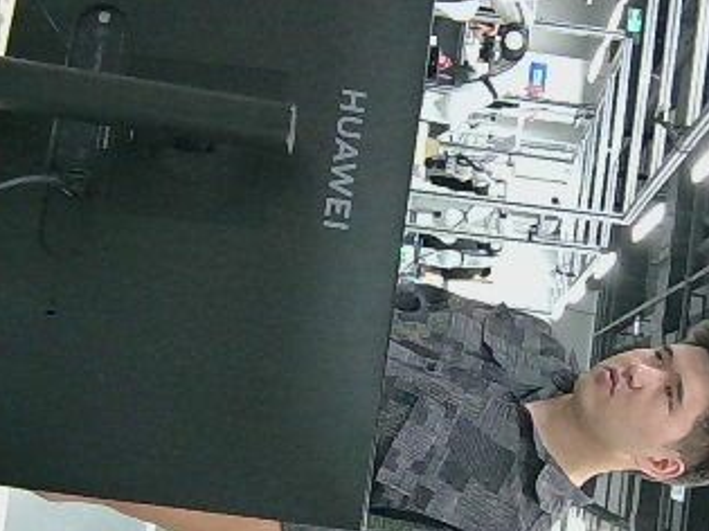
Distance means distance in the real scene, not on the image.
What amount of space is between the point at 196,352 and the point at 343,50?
256 mm

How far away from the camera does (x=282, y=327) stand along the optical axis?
79.6cm

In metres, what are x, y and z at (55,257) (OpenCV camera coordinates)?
(-0.226, -0.005, 0.827)

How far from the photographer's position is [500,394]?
1.245 meters

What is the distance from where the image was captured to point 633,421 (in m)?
1.167

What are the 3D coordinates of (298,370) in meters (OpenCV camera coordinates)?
(-0.042, 0.079, 0.790)

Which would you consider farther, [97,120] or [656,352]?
[656,352]

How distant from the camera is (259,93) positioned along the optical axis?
0.830m

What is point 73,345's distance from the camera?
32.10 inches

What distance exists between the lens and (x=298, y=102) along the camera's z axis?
82.1 cm

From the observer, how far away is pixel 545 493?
3.958 feet

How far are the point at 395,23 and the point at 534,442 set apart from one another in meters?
0.588

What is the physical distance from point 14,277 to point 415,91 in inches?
13.28

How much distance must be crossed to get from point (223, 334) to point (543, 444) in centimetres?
54.7

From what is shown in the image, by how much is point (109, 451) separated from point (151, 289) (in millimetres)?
127

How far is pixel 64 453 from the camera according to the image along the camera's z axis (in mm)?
807

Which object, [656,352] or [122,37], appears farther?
[656,352]

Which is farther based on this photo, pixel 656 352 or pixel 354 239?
pixel 656 352

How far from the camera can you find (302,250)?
2.628 ft

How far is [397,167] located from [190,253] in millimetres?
170

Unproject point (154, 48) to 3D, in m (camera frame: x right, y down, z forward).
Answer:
(-0.153, -0.166, 0.847)
